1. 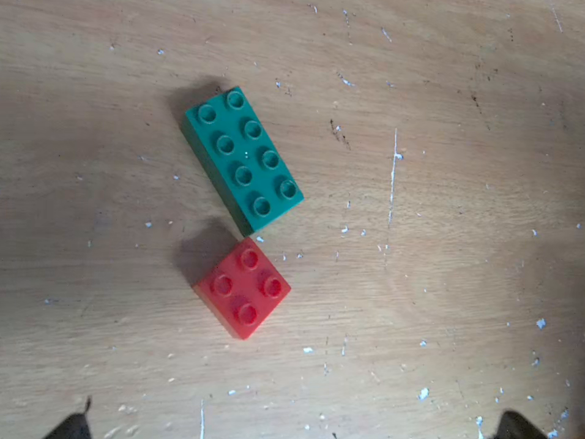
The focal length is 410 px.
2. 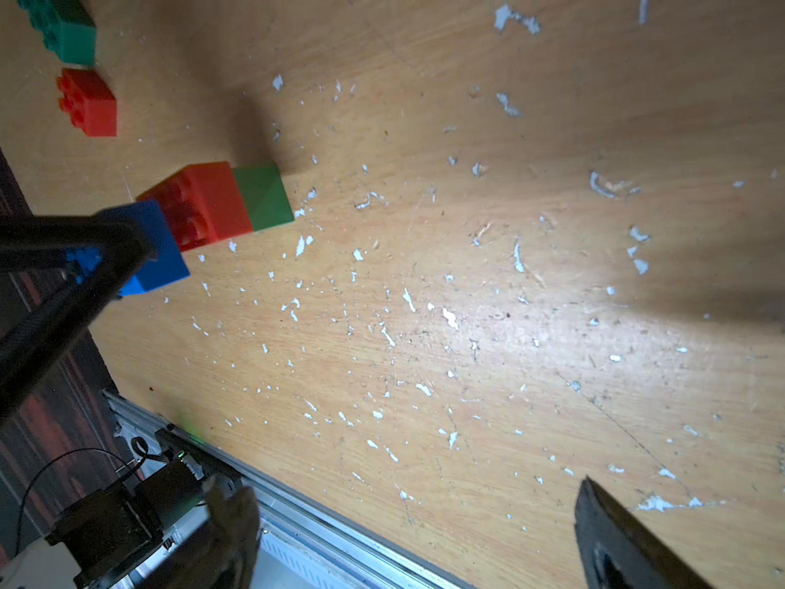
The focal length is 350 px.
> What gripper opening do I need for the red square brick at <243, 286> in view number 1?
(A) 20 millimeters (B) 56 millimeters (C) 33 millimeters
C
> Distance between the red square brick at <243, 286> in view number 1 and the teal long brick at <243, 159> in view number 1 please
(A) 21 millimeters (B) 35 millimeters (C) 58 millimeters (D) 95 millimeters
C
